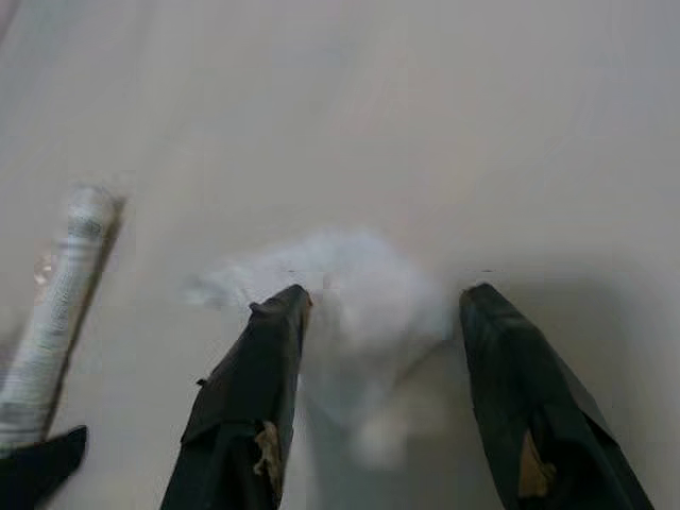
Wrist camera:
When the spot at (643,402) and the crumpled white tissue at (356,288) are compared by distance to the camera, the closer is the spot at (643,402).
The straight-line distance between the crumpled white tissue at (356,288) and the spot at (612,305) is 61 millimetres.
The spot at (434,192) appears at a camera distance of 126 millimetres.
Between the spot at (543,383) and the spot at (94,253), the one lying at greater depth is the spot at (94,253).
Measured in 3D, the distance from the spot at (94,253) to the spot at (643,402) is 221 millimetres.
By my estimate, the spot at (65,435) is 184 millimetres from the camera.
